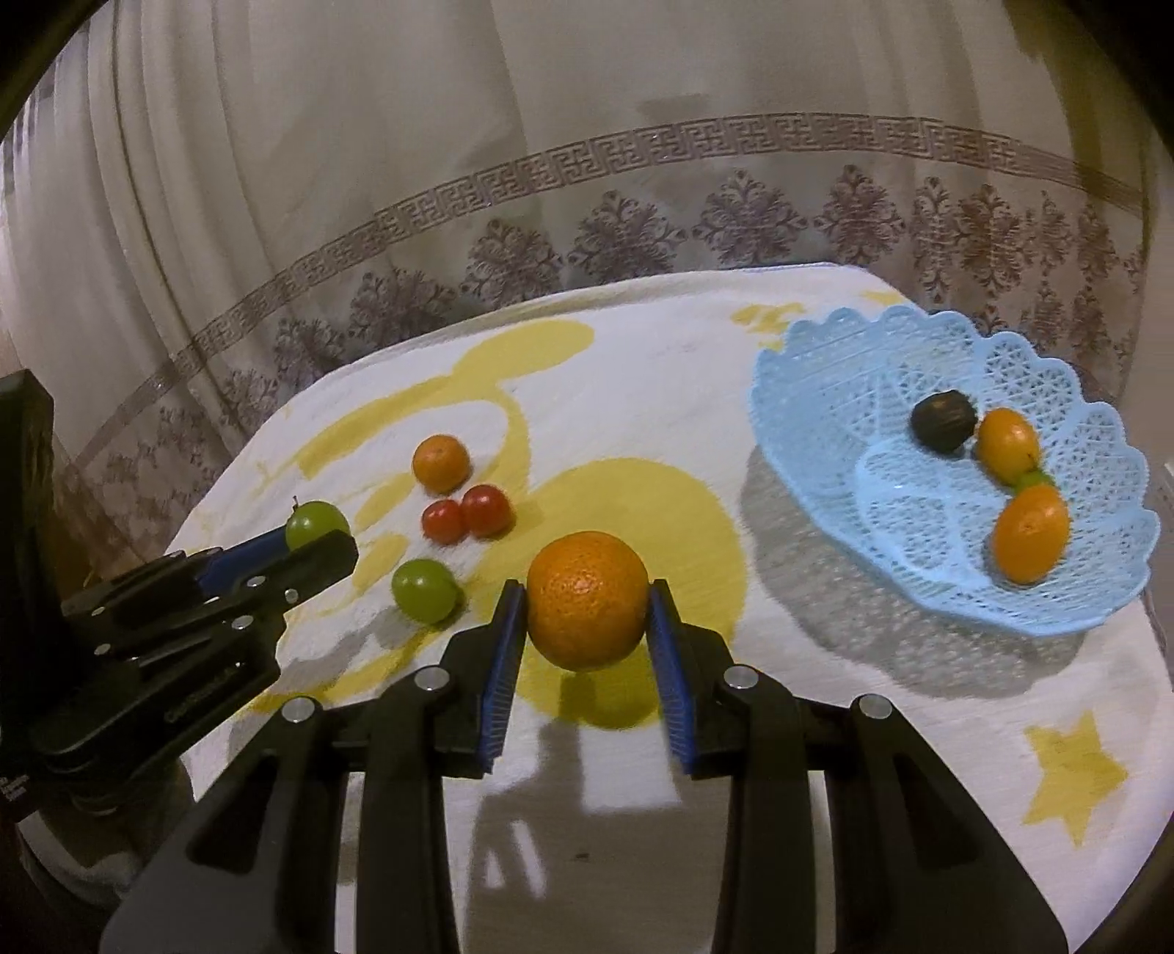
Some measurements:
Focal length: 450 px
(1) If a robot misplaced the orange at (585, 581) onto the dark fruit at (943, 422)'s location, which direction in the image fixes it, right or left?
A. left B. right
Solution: A.
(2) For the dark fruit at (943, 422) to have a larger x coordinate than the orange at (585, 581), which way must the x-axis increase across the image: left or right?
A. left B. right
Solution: B.
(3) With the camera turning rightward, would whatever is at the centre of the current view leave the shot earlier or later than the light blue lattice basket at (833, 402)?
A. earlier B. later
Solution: A.
